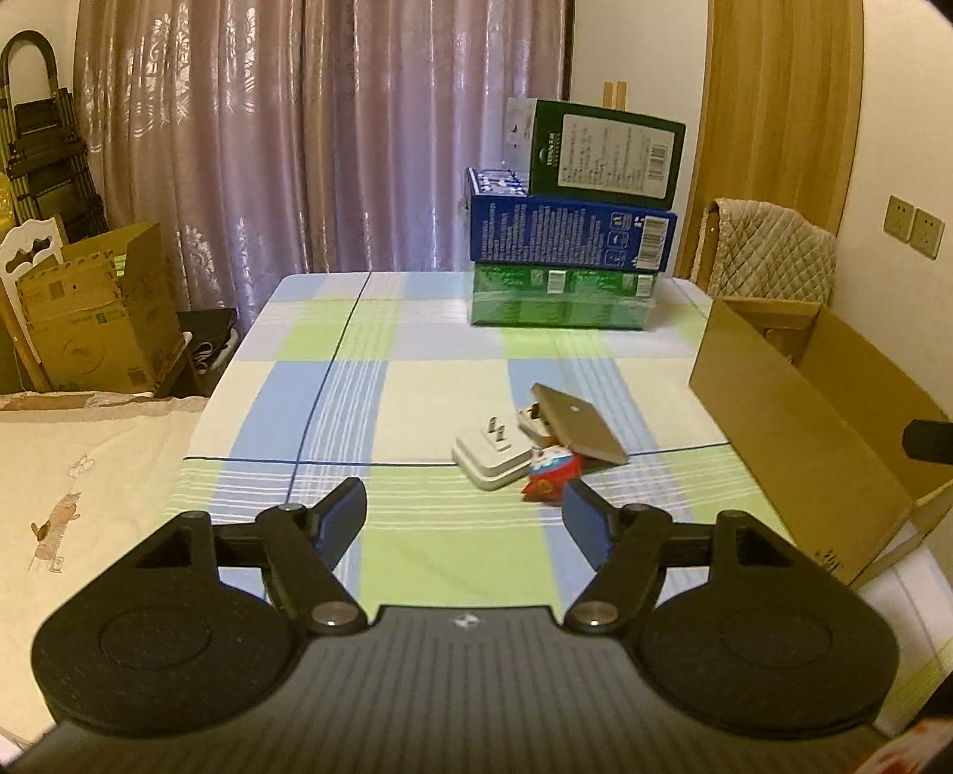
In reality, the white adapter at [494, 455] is six centimetres wide.
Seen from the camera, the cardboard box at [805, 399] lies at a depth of thirty-one centimetres.
